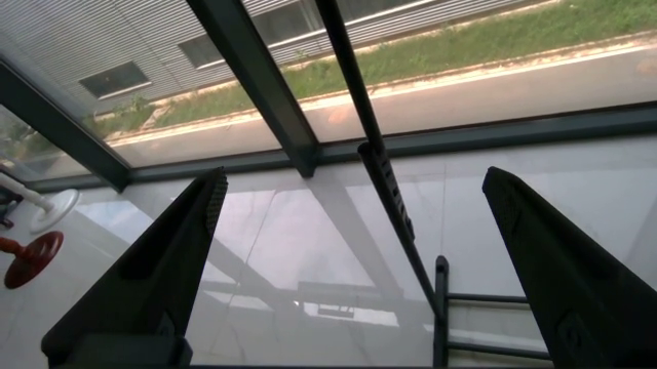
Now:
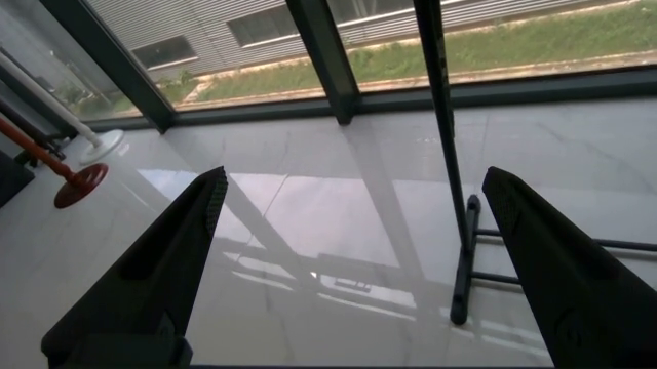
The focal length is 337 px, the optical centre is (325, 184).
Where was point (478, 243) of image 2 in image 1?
[451, 307]
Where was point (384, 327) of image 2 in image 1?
out of view
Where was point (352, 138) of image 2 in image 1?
[318, 191]
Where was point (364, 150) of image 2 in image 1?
[332, 206]
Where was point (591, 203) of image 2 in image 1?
hidden
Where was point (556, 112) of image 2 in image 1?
[506, 157]
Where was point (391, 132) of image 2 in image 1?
[355, 184]
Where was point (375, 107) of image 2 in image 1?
[336, 158]
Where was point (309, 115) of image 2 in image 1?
[272, 166]
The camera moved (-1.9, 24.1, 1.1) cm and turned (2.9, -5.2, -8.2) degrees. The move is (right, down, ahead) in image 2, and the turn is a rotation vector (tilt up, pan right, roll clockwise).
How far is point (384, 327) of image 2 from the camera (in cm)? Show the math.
Same point in image 1: out of view, so can't triangulate
Depth ~ 65.4 cm
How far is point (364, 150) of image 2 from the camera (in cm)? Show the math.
Same point in image 1: (332, 206)
Lens distortion: small
With the camera's turn undone = (332, 206) rotated by (-2.9, 5.2, 8.2) degrees = (358, 226)
Shift in y = 226 - 150 = 76 px
Pixels from centre = 226 - 184 = 42 px
Depth = (focal length * move down - pixels from centre * move ahead) / shift = (337 * 24.1 - 42 * 1.1) / 76 = (8121.7 - 46.2) / 76 = 8075.5 / 76 = 106.3 cm
